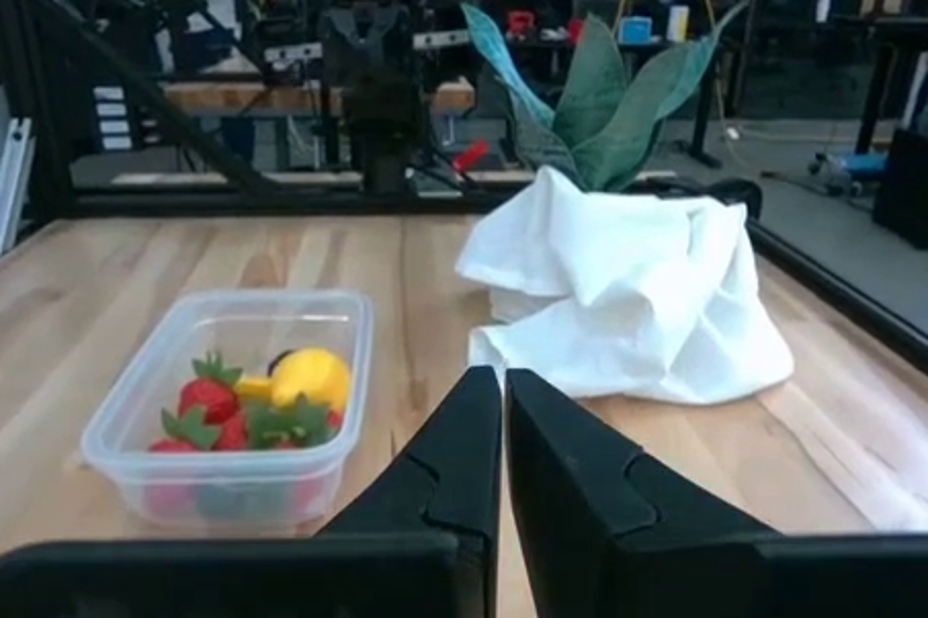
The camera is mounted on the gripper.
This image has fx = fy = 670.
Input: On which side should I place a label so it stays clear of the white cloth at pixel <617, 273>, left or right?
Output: left
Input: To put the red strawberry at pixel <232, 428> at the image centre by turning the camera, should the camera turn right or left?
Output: left
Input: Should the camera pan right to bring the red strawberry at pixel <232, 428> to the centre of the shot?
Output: no
